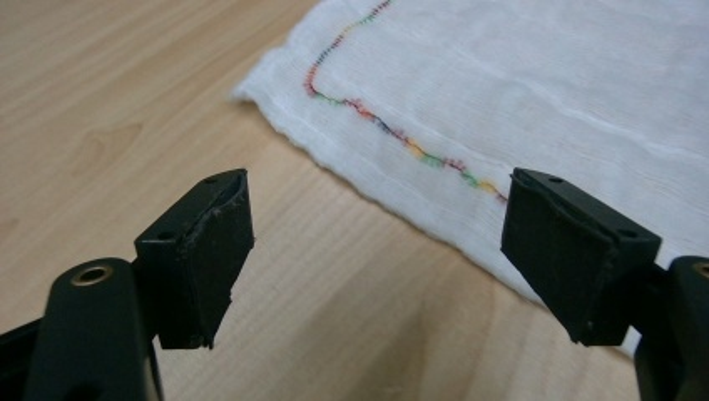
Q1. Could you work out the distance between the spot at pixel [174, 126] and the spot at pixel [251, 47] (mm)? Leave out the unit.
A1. 63

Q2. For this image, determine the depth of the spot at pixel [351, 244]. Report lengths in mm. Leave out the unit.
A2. 143

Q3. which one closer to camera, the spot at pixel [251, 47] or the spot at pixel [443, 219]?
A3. spot at pixel [443, 219]

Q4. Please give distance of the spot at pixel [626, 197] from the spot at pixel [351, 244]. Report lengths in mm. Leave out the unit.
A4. 112

